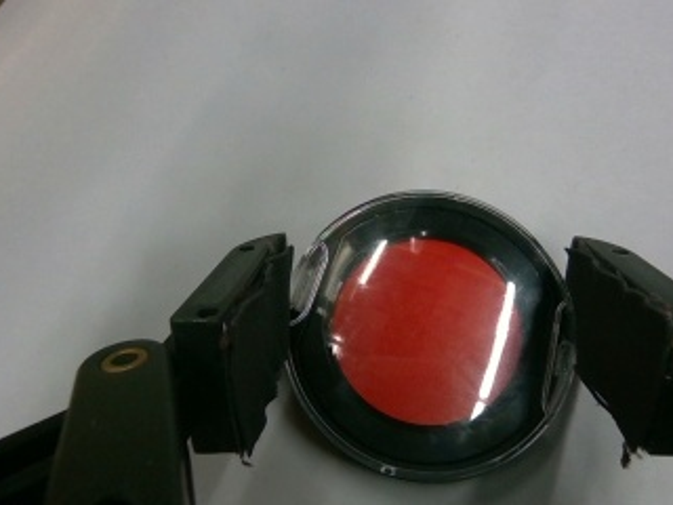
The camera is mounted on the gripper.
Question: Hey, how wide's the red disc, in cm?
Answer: 3.6

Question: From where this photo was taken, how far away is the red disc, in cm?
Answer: 8.7

